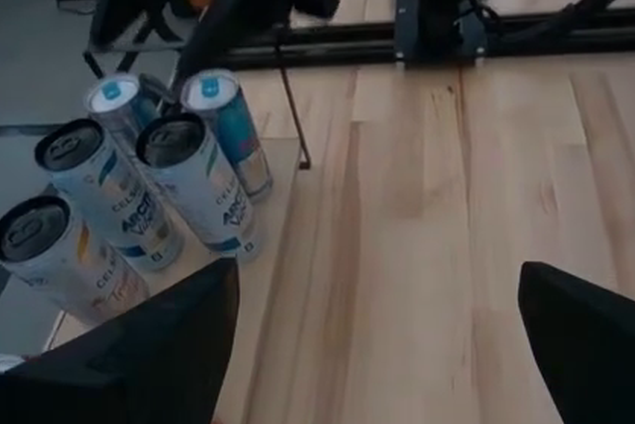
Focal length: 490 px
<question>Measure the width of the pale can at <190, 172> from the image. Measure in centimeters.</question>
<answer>5.1 cm</answer>
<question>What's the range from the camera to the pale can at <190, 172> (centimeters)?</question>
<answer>35.5 cm</answer>
